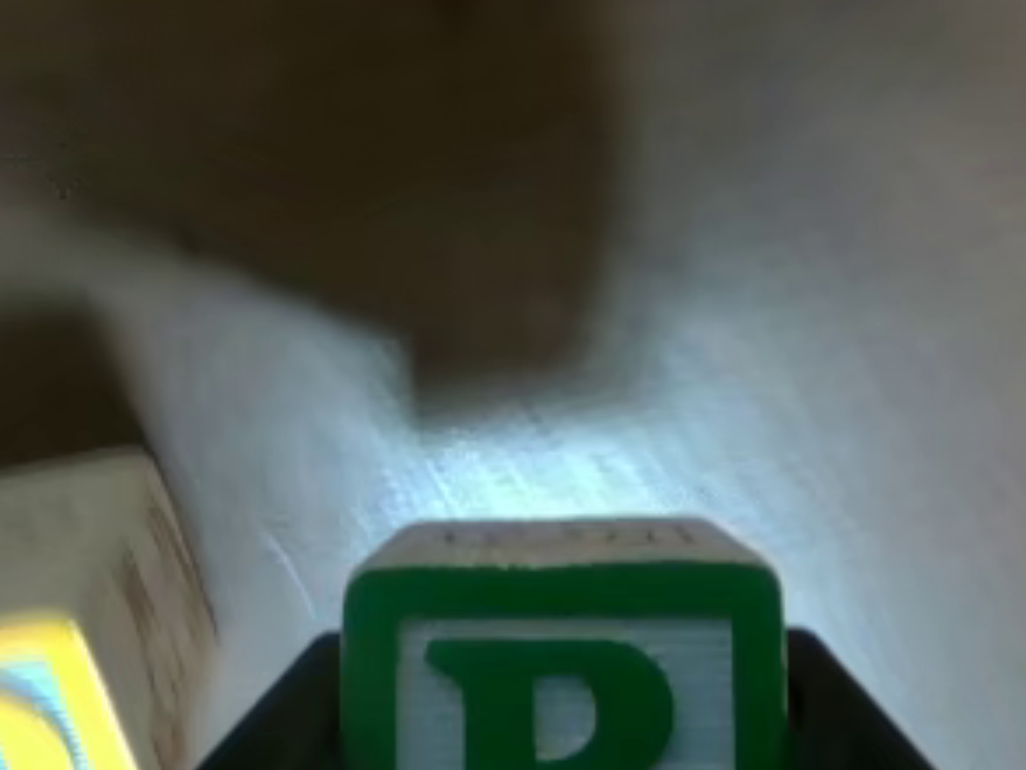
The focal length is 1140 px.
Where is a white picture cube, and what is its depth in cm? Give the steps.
Location: (562, 645)
Edges: (344, 722), (782, 722)
Apparent size = 782 - 344 = 438 px
Physical size: about 2.9 cm
Depth = focal length * physical size / apparent size = 1140 * 2.9 / 438 = 7.5 cm
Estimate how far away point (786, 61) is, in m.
0.118
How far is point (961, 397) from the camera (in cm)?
13.4
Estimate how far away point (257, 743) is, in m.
0.074
